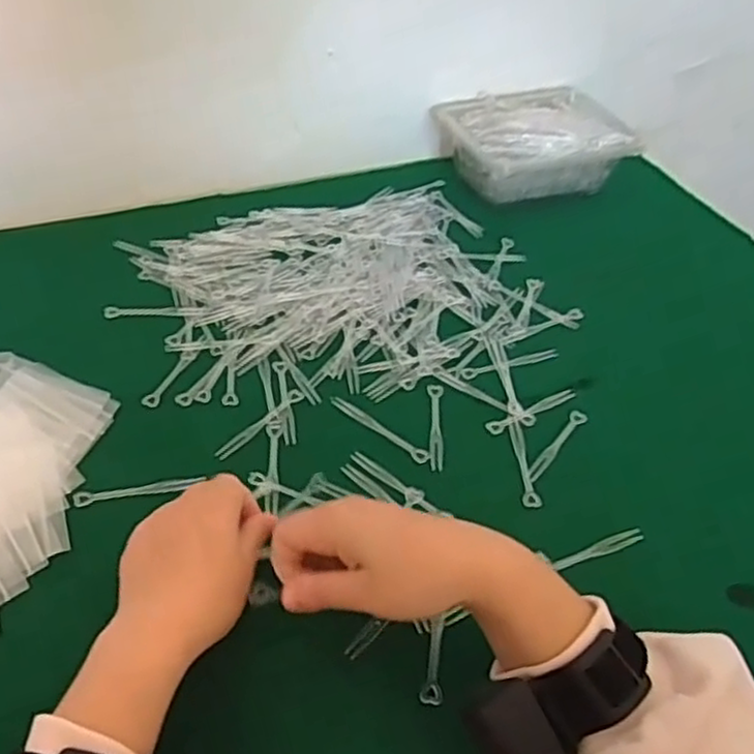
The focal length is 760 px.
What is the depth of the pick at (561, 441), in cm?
56.0
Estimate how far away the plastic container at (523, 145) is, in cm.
77.6
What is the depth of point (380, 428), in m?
0.56
